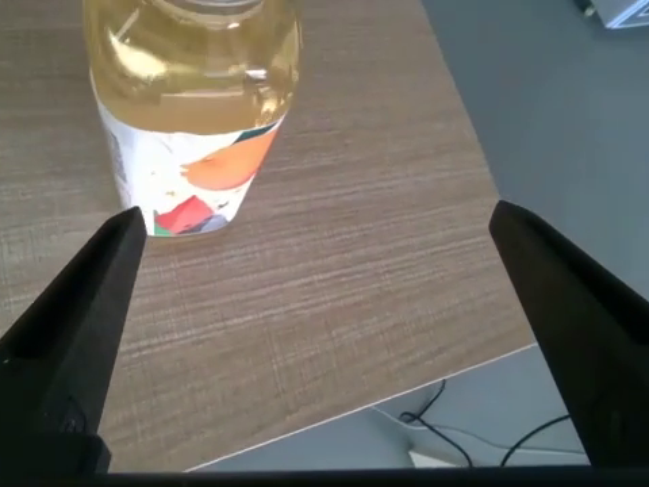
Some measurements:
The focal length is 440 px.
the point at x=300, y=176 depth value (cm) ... 27.4
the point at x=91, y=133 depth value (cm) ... 23.4
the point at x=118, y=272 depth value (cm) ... 9.3
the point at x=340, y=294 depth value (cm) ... 26.1
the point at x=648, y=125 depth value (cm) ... 178.5
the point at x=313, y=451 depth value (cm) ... 95.5
